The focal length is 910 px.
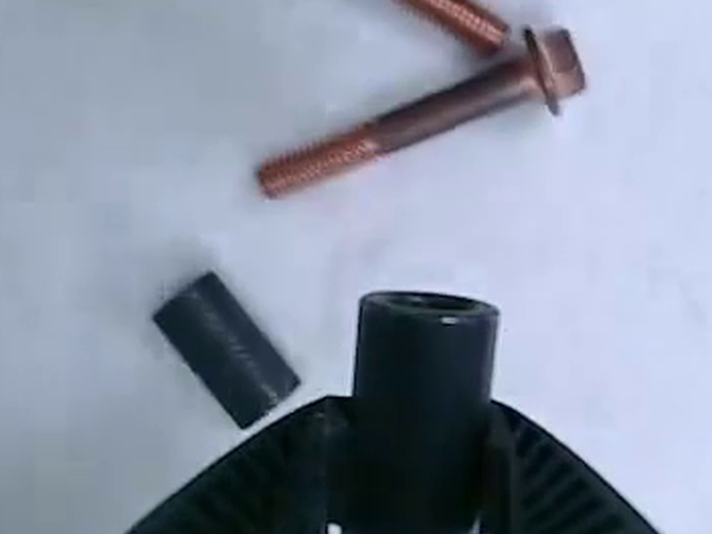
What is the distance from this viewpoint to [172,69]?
0.213 m

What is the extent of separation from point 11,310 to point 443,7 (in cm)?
12.3

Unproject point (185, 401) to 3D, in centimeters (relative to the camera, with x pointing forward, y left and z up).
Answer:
(22.1, 4.0, -3.2)

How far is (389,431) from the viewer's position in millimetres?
125

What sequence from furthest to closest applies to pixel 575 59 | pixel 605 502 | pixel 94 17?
1. pixel 94 17
2. pixel 575 59
3. pixel 605 502

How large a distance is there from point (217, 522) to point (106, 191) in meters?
0.127

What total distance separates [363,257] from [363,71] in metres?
0.042

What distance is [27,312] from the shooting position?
22.4 cm

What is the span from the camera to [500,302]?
208 mm

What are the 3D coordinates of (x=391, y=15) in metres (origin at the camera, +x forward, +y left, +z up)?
(0.205, -0.008, 0.056)

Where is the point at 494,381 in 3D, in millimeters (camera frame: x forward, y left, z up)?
(210, -32, -27)

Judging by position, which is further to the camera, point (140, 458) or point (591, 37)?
point (140, 458)

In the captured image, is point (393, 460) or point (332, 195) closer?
point (393, 460)

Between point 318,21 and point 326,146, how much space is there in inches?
1.13

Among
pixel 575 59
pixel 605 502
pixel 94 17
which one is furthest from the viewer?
pixel 94 17

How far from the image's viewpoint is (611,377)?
20.6 cm

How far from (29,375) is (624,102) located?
6.01 inches

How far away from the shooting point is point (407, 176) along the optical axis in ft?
0.682

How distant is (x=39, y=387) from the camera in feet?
0.740

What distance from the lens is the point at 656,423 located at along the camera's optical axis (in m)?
0.205

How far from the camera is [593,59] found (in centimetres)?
19.9

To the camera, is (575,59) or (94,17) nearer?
(575,59)

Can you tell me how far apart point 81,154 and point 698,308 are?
5.74 inches
